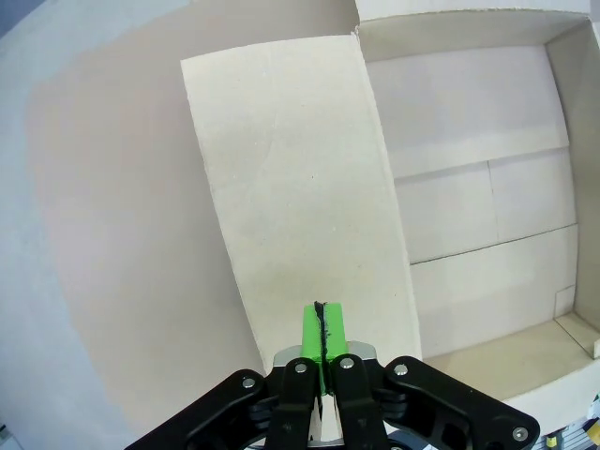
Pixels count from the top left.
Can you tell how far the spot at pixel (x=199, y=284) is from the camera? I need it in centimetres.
The spot at pixel (x=199, y=284) sits about 39.2 cm away.
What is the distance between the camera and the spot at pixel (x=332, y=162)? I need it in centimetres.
Estimated at 23.6 cm.
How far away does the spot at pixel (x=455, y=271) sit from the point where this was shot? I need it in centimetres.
It's 35.8 cm away.
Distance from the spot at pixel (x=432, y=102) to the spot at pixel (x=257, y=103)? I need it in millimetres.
approx 208 mm
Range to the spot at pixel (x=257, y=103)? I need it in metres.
Looks like 0.208 m.
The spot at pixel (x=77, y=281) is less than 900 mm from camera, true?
yes
